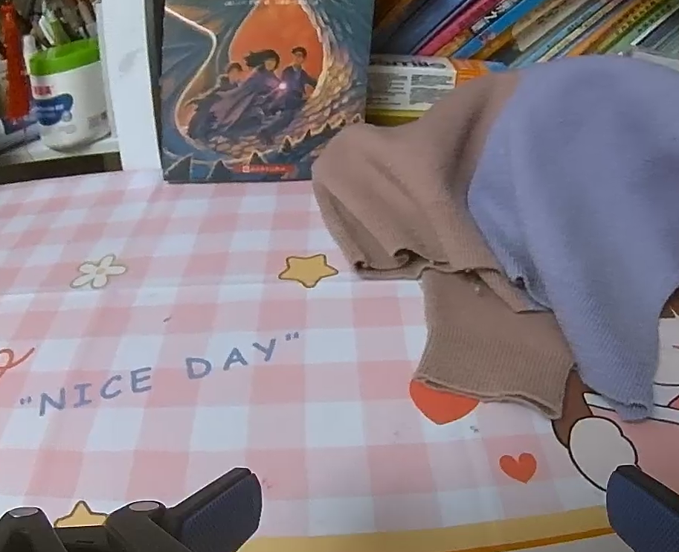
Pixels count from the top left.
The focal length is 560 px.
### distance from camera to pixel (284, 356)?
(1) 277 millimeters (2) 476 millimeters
(1)

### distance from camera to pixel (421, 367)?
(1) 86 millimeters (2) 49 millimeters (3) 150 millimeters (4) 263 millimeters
(4)

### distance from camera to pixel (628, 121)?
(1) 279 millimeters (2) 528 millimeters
(1)

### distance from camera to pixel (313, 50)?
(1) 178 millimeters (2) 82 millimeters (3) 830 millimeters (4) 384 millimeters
(4)

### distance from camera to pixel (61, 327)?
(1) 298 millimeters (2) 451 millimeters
(1)

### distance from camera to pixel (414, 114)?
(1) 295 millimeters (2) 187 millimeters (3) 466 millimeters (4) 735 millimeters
(3)

